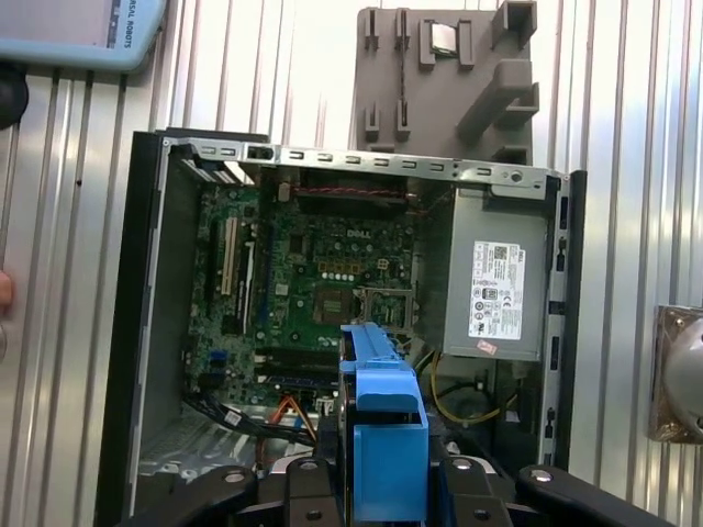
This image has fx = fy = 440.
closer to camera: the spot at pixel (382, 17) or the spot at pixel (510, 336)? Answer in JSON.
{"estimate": "spot at pixel (510, 336)"}
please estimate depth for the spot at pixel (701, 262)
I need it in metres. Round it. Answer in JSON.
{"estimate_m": 0.52}
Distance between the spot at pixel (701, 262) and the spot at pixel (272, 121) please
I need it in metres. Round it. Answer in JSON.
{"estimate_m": 0.54}
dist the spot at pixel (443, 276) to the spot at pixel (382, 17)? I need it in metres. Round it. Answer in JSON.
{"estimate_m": 0.34}
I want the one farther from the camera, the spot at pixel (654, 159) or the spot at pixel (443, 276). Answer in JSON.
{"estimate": "spot at pixel (654, 159)"}
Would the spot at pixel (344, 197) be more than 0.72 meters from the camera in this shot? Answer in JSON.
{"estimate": false}
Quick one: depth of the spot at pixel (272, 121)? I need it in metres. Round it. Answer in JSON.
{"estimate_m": 0.52}
